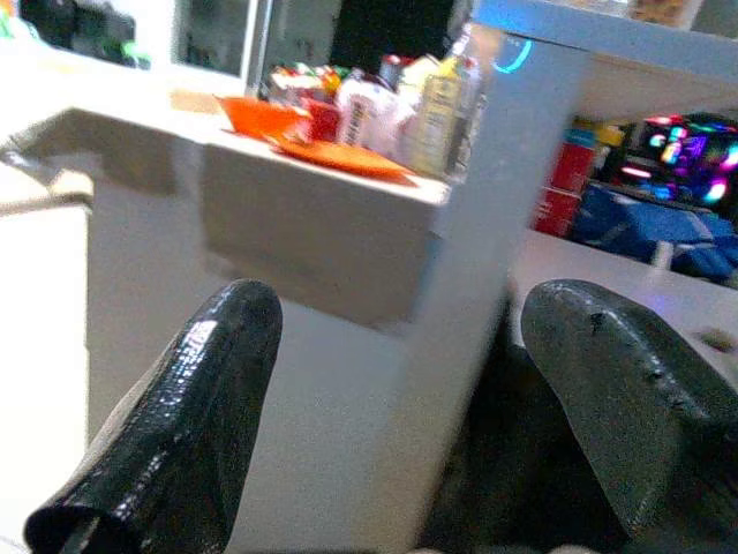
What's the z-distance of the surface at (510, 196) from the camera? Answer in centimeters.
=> 53.7 cm
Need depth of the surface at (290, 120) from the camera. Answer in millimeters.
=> 834 mm
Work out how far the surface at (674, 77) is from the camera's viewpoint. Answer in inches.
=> 19.6 in
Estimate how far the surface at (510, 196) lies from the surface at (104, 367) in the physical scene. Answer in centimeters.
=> 73.5 cm
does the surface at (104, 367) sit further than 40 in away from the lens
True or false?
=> false
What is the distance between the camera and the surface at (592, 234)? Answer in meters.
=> 1.086 m
